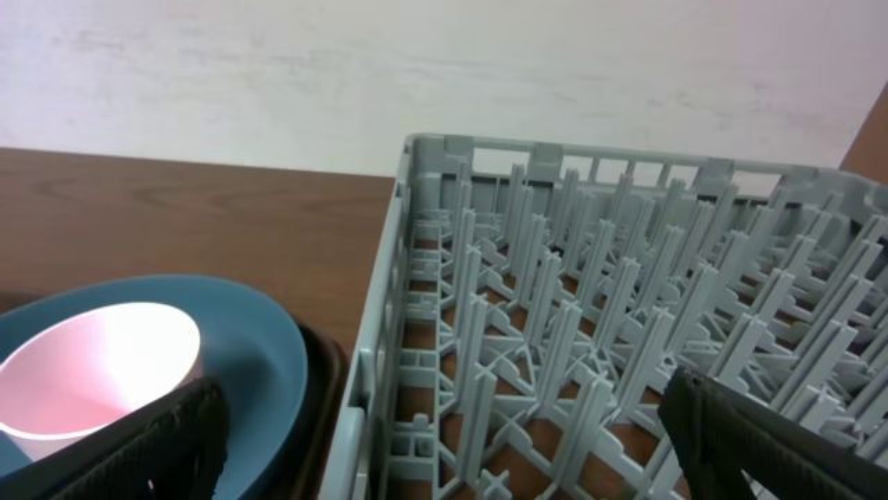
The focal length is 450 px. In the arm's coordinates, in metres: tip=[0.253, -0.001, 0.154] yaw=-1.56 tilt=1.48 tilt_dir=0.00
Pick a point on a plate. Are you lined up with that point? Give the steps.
Plate: at (251, 335)
Where the gripper would land if it went straight down: below the picture
Gap right in the picture ≈ -0.120 m
Gap up in the picture ≈ 0.168 m
Picture right, in the arm's axes = (cos(yaw), sin(yaw)) = (cos(-1.56), sin(-1.56)) = (0.011, -1.000)
Picture up, in the arm's axes = (-sin(yaw), cos(yaw)) = (1.000, 0.011)
Move = gap right × picture right + gap up × picture up = -0.120 × (0.011, -1.000) + 0.168 × (1.000, 0.011) = (0.167, 0.122) m
New position = tip + move = (0.253, -0.001) + (0.167, 0.122) = (0.420, 0.121) m
Distance to move = √(0.167² + 0.122²) = 0.207 m
Lined up (within 0.02 m)? 0.207 ≥ 0.02, so no
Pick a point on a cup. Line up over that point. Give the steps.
Cup: at (113, 356)
Where the gripper would land if it went straight down: below the picture
Gap right in the picture ≈ -0.157 m
Gap up in the picture ≈ 0.100 m
Picture right, in the arm's axes = (cos(yaw), sin(yaw)) = (cos(-1.56), sin(-1.56)) = (0.011, -1.000)
Picture up, in the arm's axes = (-sin(yaw), cos(yaw)) = (1.000, 0.011)
Move = gap right × picture right + gap up × picture up = -0.157 × (0.011, -1.000) + 0.100 × (1.000, 0.011) = (0.098, 0.158) m
New position = tip + move = (0.253, -0.001) + (0.098, 0.158) = (0.351, 0.157) m
Distance to move = √(0.098² + 0.158²) = 0.186 m
Lined up before moving (within 0.02 m)? 0.186 ≥ 0.02, so no
